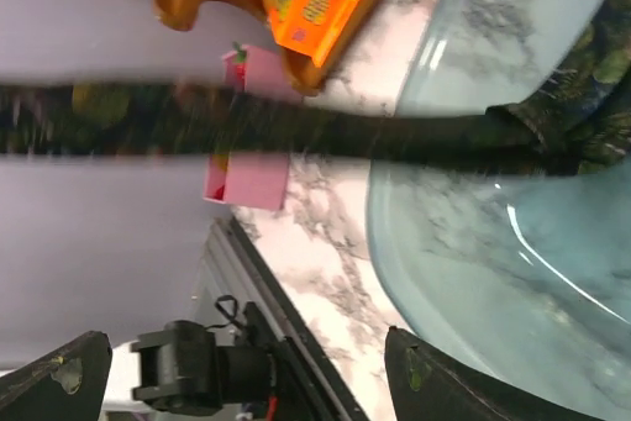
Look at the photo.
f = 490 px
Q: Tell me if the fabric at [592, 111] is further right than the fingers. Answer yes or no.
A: yes
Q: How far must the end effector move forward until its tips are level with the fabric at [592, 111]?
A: Close to 13.3 cm.
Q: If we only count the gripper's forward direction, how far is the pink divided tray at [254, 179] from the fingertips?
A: Approx. 34.7 cm.
